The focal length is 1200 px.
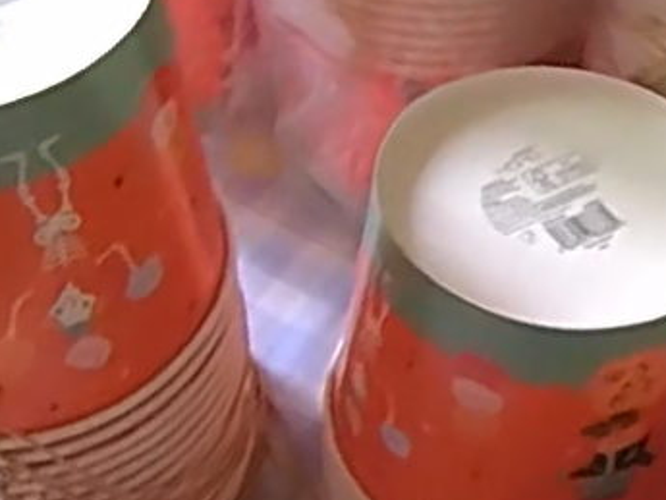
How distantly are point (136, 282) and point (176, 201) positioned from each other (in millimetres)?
31

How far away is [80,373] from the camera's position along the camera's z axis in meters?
0.41

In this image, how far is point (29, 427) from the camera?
412 mm

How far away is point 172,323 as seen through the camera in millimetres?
426

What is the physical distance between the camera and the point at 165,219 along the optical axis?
399 mm

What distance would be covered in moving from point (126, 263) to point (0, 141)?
0.07 m

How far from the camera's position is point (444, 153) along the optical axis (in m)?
0.45

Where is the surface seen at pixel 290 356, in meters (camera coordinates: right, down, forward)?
(-0.021, 0.053, 0.600)

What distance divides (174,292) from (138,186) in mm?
53

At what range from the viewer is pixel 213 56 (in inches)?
24.89

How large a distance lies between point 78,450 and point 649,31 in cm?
26.6

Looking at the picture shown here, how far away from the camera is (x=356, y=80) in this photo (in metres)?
0.54

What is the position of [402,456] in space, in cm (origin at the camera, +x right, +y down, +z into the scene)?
(2.7, 8.0, 46.6)

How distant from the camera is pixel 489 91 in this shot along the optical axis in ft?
1.53

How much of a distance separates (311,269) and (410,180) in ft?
0.69

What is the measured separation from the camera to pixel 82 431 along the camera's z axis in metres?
0.42

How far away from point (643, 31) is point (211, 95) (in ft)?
0.89

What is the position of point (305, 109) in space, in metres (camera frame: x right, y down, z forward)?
(-0.013, -0.070, 0.588)
